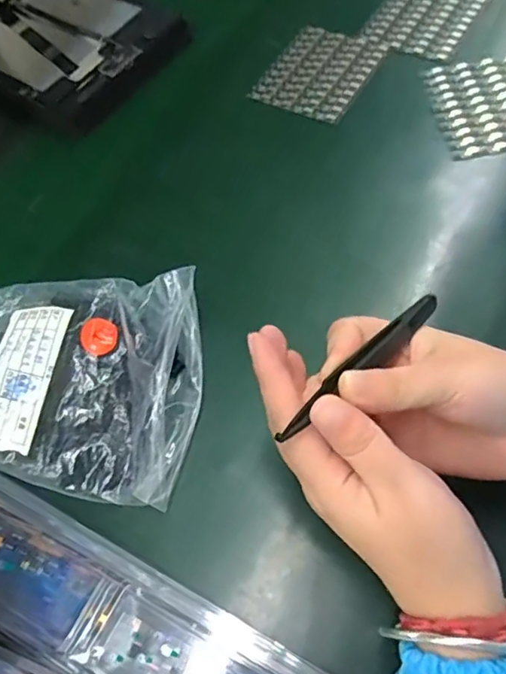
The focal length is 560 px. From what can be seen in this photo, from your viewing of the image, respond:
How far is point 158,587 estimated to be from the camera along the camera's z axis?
26.2cm

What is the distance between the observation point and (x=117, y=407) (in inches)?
13.03

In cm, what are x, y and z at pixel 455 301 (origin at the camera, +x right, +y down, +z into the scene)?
(12.7, -2.2, 36.2)

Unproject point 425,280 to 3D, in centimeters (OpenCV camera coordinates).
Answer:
(11.2, -3.6, 37.4)

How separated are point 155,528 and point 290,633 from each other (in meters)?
0.087

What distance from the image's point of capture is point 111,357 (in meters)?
0.345

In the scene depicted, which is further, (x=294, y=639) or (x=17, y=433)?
(x=17, y=433)

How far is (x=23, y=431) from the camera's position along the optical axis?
0.311 meters

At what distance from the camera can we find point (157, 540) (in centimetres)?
29.5

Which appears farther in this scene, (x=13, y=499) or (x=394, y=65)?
(x=394, y=65)

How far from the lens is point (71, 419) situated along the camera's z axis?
32.3 cm

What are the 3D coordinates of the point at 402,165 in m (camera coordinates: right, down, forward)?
(0.107, -0.123, 0.417)

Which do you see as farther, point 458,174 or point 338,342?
point 458,174

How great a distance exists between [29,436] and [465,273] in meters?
0.286

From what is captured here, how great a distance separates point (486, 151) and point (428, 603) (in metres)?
0.323

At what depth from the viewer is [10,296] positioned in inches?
14.26

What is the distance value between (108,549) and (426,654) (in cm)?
15.1

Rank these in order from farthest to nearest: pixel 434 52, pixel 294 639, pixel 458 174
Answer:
pixel 434 52
pixel 458 174
pixel 294 639

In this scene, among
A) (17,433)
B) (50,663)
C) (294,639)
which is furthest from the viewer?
(17,433)

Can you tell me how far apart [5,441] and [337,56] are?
393mm

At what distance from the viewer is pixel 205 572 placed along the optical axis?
0.286 meters

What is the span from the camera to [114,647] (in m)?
0.248

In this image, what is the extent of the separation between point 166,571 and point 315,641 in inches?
3.22
